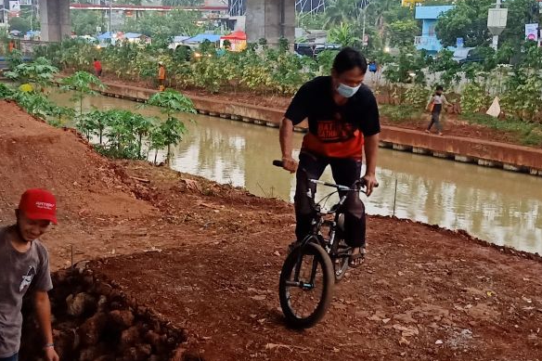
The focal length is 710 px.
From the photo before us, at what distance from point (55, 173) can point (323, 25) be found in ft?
194

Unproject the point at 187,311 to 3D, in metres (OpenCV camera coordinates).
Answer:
(-0.60, 0.94, 5.09)

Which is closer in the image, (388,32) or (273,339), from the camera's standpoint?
(273,339)

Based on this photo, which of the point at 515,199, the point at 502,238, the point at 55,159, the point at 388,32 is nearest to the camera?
the point at 55,159

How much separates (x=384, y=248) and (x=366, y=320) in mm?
2107

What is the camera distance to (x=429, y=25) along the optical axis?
188ft

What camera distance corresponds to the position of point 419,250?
284 inches

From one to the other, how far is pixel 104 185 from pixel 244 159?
8.70 meters

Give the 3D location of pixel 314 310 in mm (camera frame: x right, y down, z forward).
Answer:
(293, 897, 4946)

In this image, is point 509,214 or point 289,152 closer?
point 289,152

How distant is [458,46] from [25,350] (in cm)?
4384

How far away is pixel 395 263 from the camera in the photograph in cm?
664

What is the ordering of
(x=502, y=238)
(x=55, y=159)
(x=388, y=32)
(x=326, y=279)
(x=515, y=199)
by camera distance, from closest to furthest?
(x=326, y=279), (x=55, y=159), (x=502, y=238), (x=515, y=199), (x=388, y=32)

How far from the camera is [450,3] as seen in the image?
59261 millimetres

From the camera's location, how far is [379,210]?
550 inches

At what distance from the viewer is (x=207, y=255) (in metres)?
6.53

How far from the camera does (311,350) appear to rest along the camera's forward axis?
4.63 m

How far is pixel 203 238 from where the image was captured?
8428 millimetres

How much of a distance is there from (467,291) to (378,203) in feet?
27.8

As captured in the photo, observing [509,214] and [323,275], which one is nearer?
[323,275]

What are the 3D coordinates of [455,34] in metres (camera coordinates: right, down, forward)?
(11.60, -9.23, 45.86)

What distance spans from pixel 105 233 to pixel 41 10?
153 feet

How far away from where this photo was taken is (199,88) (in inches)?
1175
